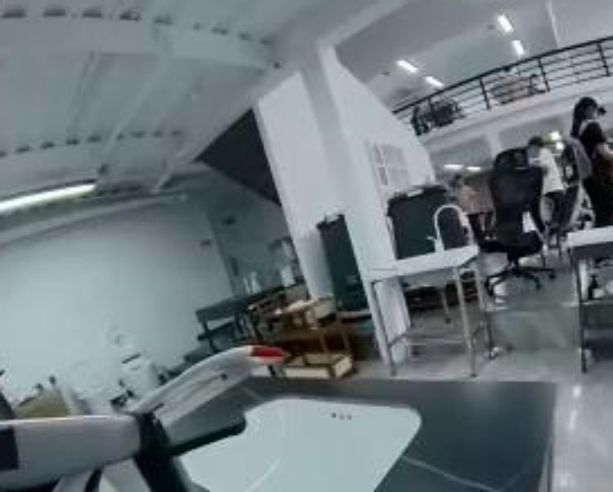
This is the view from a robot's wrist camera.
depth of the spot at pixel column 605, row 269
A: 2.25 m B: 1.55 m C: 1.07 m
B
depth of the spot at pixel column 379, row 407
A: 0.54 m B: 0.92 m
A
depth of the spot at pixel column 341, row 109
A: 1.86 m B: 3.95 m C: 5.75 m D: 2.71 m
D
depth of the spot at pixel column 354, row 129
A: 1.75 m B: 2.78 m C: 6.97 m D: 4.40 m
B
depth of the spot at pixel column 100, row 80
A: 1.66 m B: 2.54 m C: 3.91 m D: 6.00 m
B
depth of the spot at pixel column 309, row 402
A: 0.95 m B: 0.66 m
B
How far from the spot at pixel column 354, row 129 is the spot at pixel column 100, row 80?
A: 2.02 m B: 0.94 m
A
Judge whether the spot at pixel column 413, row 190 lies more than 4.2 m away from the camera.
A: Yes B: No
B
